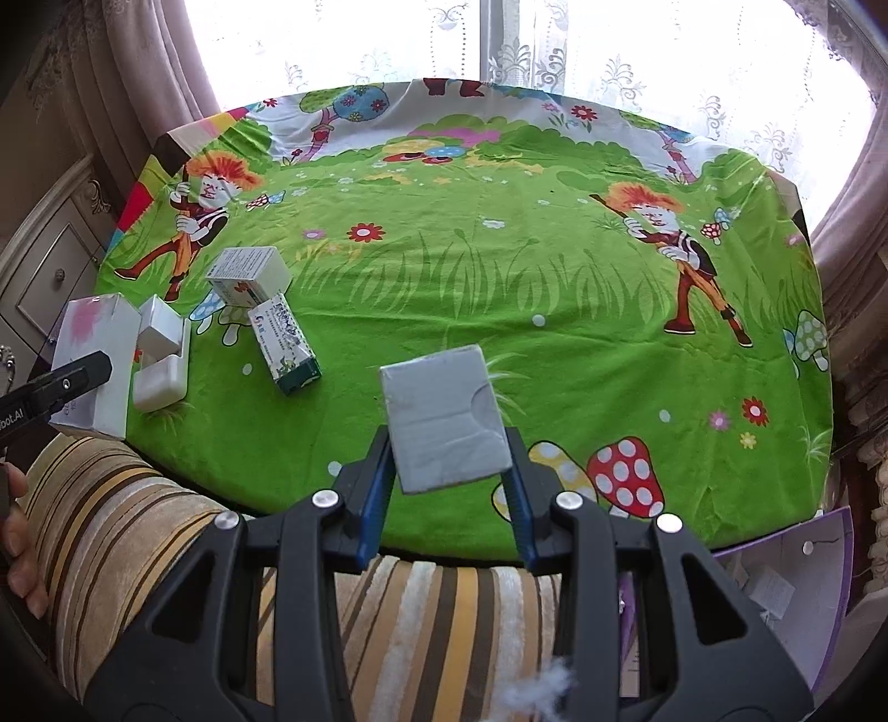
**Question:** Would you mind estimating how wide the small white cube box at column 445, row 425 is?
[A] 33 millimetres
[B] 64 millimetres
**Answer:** A

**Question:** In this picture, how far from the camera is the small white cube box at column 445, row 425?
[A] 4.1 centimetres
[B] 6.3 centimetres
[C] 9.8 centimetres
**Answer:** C

